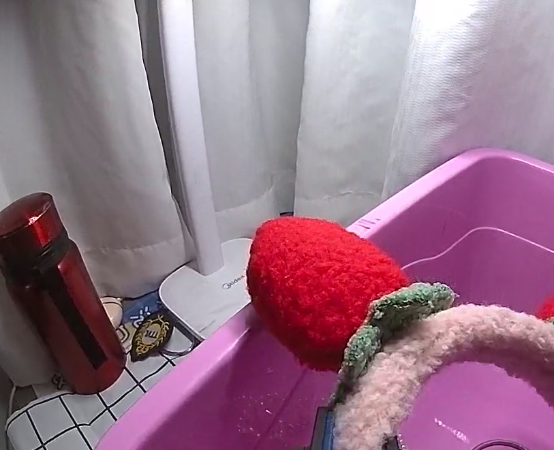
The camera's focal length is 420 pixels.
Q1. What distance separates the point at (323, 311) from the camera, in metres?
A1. 0.126m

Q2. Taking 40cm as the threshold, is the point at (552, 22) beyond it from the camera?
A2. nope

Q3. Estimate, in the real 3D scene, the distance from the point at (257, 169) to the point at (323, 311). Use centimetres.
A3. 35.9cm

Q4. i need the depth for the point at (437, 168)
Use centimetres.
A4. 26.2cm

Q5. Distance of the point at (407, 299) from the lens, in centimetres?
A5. 11.5cm

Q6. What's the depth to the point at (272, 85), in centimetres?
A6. 46.2cm

